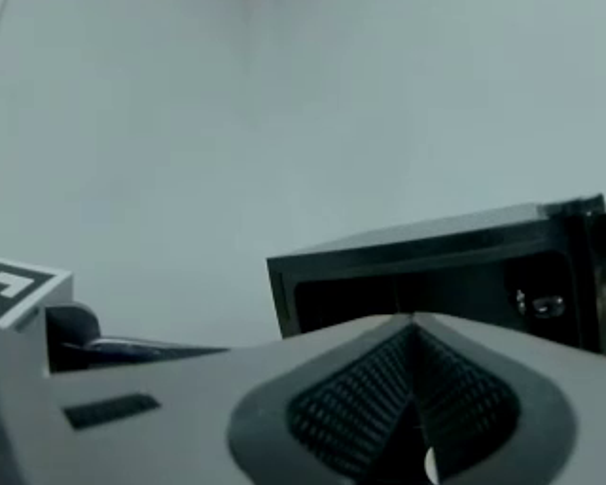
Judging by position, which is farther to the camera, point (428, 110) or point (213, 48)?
point (213, 48)

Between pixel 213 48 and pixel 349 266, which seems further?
pixel 213 48

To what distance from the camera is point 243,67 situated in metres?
1.12

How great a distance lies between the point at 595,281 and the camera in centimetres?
15.3

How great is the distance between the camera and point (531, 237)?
0.21 m

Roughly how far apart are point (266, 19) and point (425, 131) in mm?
895

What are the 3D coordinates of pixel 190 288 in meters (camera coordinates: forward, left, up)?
(0.967, 0.355, -0.150)

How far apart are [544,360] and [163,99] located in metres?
1.11

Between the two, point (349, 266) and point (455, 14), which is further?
point (455, 14)

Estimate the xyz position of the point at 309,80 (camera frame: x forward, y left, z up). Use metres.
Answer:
(0.984, 0.008, 0.592)

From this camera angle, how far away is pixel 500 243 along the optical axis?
8.96 inches

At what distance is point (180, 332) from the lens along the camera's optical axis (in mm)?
930

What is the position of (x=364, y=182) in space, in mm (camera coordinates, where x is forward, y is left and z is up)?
(918, -195, 192)

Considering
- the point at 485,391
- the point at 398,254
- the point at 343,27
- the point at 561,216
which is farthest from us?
the point at 343,27

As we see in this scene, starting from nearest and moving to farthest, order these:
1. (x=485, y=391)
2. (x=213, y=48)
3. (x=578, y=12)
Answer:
1. (x=485, y=391)
2. (x=578, y=12)
3. (x=213, y=48)

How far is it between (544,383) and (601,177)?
836 mm

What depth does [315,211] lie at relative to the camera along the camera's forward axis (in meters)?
1.05

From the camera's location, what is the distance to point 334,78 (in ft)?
3.02

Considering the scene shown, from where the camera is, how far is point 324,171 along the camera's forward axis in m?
1.00

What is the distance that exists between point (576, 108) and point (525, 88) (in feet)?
0.53

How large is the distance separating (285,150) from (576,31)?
1.09 m

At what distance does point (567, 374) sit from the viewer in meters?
0.05

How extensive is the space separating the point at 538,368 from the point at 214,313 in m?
1.04
